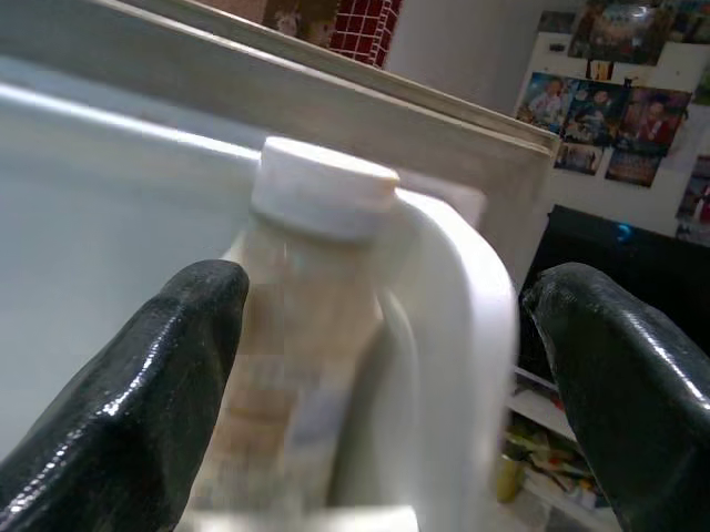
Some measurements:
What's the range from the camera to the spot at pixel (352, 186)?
10.9 cm
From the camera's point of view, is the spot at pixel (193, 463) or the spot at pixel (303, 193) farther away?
The spot at pixel (303, 193)
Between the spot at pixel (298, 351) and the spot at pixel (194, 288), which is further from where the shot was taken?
The spot at pixel (298, 351)
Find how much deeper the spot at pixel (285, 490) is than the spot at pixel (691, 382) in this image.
5.5 cm
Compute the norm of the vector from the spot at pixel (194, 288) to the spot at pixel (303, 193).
3.9 cm
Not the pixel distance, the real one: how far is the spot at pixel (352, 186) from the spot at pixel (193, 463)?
6.8 cm
